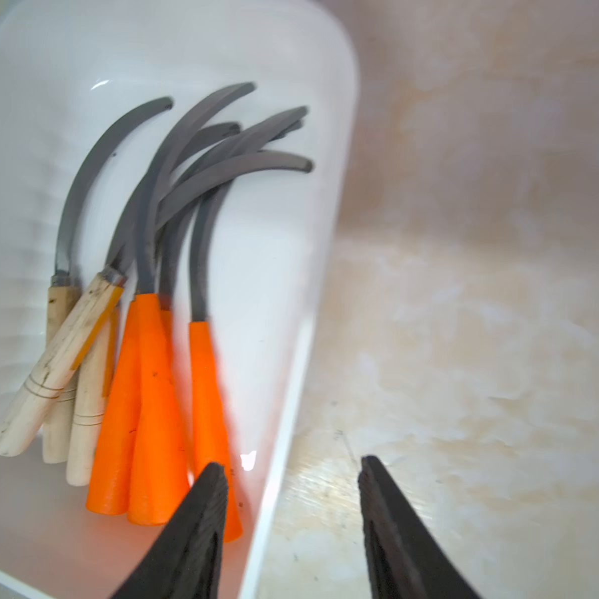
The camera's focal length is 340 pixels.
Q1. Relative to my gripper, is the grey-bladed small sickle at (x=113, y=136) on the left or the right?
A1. Left

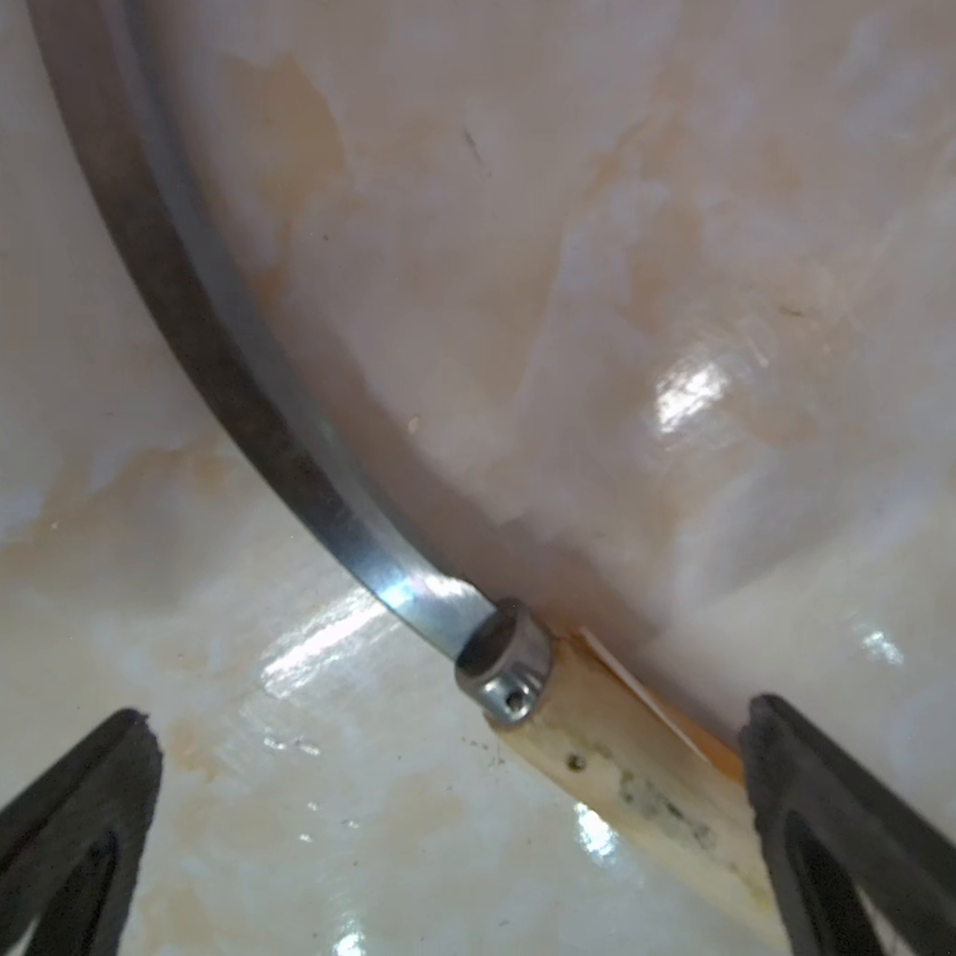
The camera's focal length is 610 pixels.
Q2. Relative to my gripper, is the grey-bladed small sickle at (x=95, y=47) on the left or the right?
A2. Left

